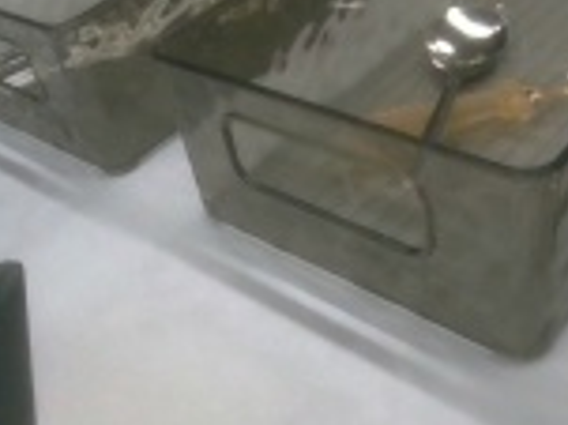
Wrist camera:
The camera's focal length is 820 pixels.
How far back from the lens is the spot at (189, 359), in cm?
28.1 centimeters

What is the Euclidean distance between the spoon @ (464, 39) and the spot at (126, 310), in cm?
19.2 centimeters

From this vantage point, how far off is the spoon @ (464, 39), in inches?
14.6 inches

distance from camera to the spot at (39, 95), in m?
0.368 meters

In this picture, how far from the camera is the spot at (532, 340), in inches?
9.9 inches

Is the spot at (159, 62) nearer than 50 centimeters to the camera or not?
yes

